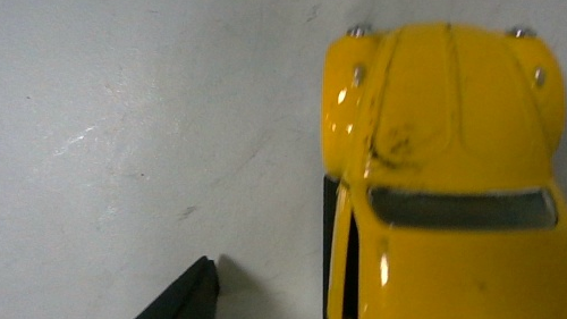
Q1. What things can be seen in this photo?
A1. A yellow toy car, a dark gripper finger and a scuffed grey surface

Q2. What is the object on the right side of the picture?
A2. A yellow toy car

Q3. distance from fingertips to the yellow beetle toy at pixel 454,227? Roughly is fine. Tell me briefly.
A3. The distance separating the yellow beetle toy at pixel 454,227 from the fingertips is 4 centimetres.

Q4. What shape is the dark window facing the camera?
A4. A wide rounded rectangle

